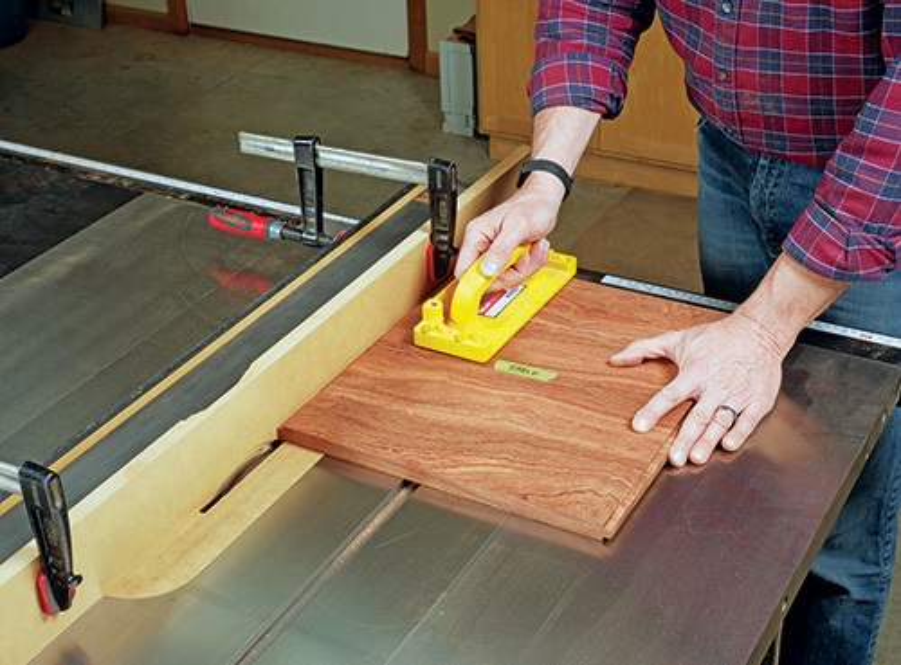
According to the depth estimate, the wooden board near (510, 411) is 165 centimetres from the camera.
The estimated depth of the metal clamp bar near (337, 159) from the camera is 185 centimetres.
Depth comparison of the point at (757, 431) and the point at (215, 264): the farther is the point at (215, 264).
